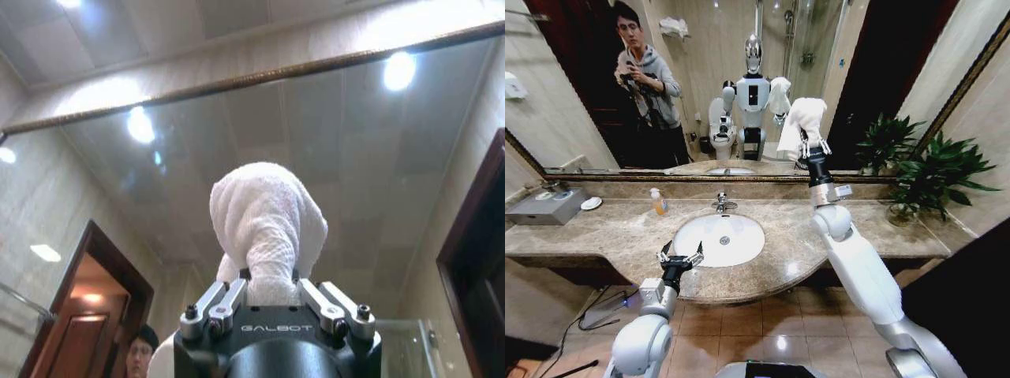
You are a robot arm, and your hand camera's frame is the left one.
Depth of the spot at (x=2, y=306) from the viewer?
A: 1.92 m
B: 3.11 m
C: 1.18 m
C: 1.18 m
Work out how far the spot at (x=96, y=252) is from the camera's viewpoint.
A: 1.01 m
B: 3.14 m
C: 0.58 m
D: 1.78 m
D: 1.78 m
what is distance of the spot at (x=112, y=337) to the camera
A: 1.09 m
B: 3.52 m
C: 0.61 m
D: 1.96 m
D: 1.96 m
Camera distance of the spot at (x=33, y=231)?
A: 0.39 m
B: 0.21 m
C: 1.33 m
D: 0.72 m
C: 1.33 m
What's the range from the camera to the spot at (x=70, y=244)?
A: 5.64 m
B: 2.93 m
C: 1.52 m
C: 1.52 m
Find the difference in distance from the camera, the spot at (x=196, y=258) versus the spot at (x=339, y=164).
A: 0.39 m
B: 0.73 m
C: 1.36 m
B: 0.73 m
